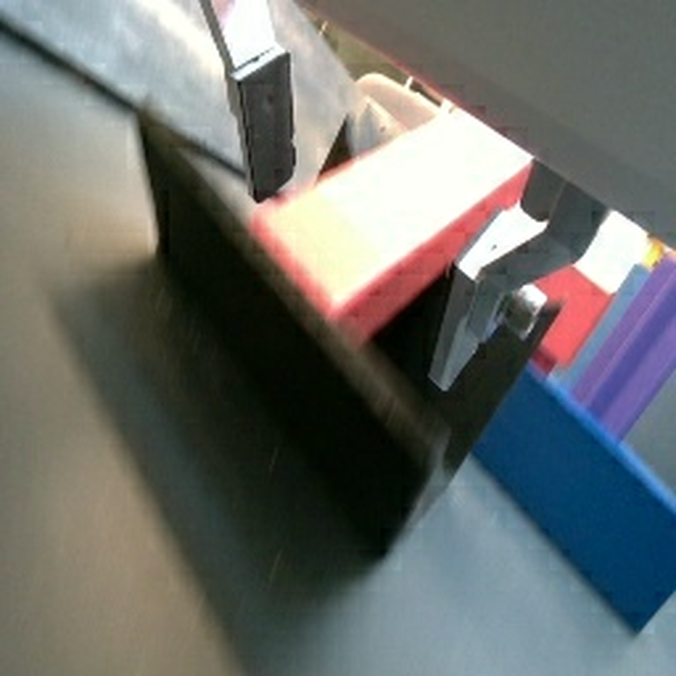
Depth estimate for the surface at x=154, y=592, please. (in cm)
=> 6.9
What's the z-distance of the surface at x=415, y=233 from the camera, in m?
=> 0.143
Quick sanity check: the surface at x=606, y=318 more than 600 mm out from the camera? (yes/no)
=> no
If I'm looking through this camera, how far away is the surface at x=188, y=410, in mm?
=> 107
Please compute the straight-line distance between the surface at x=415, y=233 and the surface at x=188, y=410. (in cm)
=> 8.6
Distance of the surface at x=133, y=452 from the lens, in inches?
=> 3.4
